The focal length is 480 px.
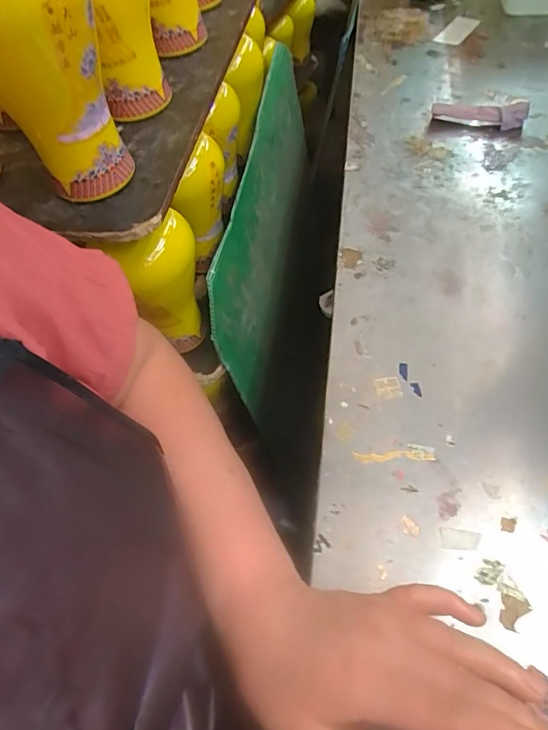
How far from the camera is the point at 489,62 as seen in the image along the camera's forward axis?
2.293ft

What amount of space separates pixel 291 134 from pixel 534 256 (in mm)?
463

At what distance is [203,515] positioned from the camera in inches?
12.04

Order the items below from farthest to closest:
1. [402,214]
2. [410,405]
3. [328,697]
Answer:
[402,214] → [410,405] → [328,697]

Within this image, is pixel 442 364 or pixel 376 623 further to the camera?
pixel 442 364

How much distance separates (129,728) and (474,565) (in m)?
0.254

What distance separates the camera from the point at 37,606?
0.611ft

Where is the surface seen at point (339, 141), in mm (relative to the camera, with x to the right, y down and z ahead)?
(206, -705, 1503)

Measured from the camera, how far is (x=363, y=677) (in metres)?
0.232

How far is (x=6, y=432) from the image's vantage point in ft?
0.680

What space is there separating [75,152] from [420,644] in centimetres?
39.2

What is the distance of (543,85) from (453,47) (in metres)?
0.147

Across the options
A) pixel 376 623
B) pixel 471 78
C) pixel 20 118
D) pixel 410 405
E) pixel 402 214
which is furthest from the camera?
pixel 471 78

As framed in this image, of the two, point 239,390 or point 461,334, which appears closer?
point 461,334

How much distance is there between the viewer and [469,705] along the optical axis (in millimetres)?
227

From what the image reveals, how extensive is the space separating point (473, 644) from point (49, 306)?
0.969ft

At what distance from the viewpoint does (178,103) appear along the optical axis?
1.526ft

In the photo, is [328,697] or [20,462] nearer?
[20,462]

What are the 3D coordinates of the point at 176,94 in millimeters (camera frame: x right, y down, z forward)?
(-97, -271, 476)

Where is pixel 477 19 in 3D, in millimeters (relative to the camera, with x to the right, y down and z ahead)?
(308, -523, 721)

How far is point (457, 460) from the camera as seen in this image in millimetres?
392

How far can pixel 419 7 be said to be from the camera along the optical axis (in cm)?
75.5

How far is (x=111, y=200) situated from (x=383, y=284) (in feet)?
0.914
